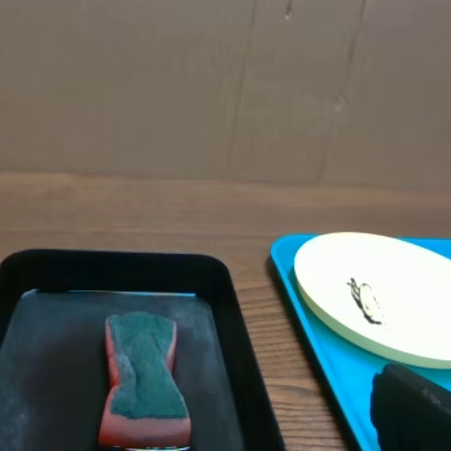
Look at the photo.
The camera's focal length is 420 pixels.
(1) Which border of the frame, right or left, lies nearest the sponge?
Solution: left
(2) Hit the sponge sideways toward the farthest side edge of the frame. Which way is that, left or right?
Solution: right
